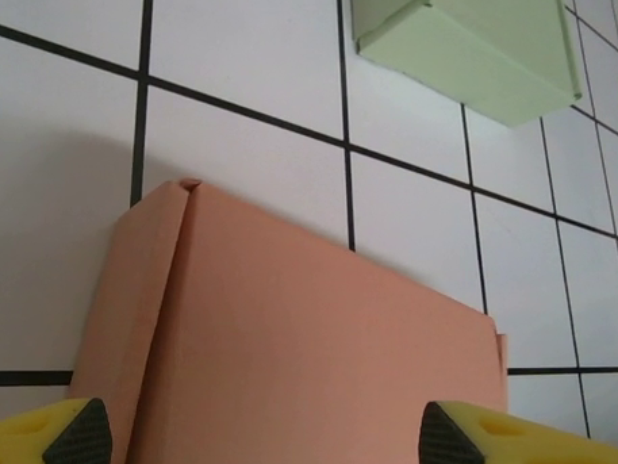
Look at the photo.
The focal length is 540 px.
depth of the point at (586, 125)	17.6 in.
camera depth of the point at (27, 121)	5.9 in.
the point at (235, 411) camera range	5.0 in.
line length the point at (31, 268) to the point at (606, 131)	18.8 in.
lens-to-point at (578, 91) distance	12.9 in.
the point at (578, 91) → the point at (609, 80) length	8.7 in.
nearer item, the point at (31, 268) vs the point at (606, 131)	The point at (31, 268).
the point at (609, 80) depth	20.1 in.
